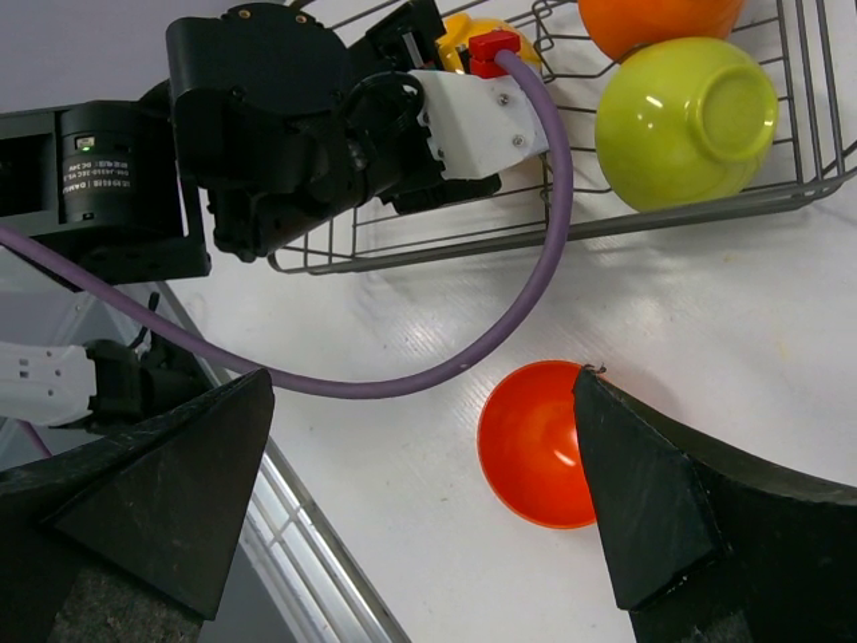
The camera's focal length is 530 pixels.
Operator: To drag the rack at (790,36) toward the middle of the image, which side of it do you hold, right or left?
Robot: Left
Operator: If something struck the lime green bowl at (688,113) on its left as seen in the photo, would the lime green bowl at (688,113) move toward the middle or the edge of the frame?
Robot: The edge
